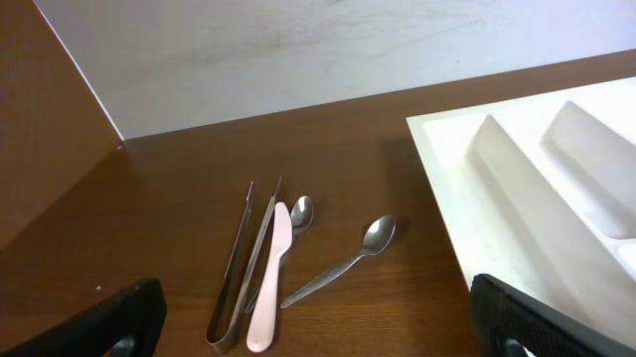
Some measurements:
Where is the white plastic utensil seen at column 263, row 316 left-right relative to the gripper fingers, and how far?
0.047 meters to the left
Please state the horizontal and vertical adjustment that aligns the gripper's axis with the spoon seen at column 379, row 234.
0.058 meters to the right, 0.111 meters down
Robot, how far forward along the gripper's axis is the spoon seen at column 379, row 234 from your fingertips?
Approximately 0.184 meters
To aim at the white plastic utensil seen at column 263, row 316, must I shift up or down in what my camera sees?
Down
